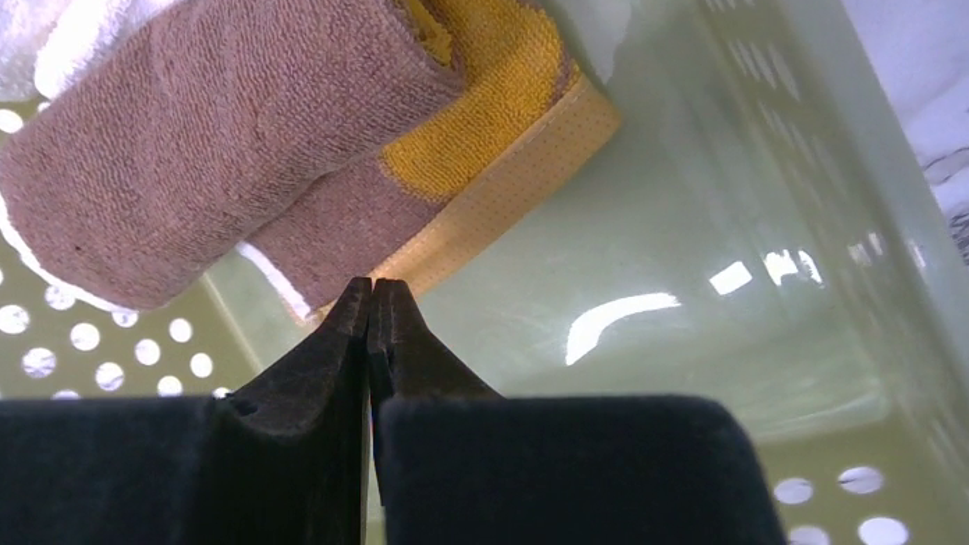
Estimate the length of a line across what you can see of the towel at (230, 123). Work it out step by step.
Physical size: about 5.4 cm
Endpoints: (156, 17), (287, 205)
Size in pixels = sqrt((287 - 156)^2 + (205 - 17)^2) = 229 px
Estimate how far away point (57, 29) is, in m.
0.154
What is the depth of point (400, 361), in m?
0.090
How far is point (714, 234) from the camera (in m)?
0.156
